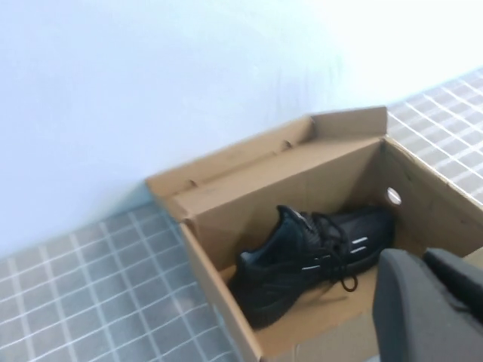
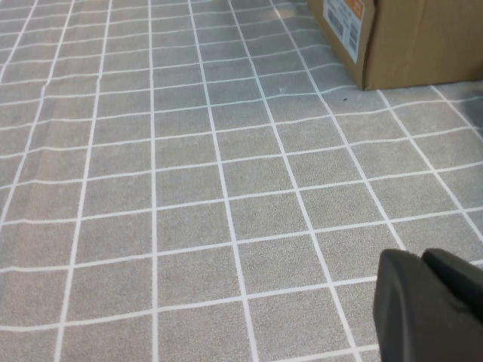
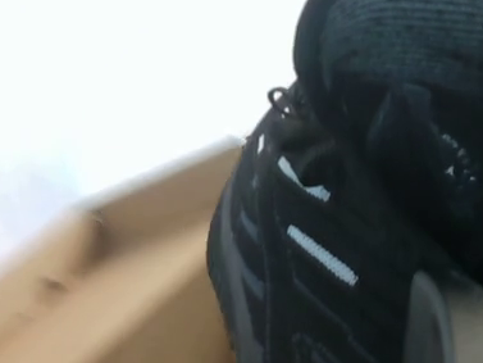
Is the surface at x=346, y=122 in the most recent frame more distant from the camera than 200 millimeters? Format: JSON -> {"result": false}
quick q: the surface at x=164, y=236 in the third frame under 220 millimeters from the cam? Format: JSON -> {"result": false}
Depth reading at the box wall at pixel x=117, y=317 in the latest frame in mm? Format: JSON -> {"result_mm": 410}
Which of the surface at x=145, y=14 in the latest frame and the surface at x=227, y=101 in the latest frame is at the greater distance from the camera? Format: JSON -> {"result": "surface at x=227, y=101 in the latest frame"}
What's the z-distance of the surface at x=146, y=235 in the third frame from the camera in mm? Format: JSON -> {"result_mm": 547}
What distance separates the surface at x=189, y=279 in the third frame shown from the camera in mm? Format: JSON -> {"result_mm": 432}
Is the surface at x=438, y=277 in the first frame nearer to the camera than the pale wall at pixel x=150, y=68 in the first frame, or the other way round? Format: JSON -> {"result": "surface at x=438, y=277 in the first frame"}
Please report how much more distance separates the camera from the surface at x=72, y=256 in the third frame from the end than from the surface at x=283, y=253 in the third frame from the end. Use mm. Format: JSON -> {"result_mm": 151}
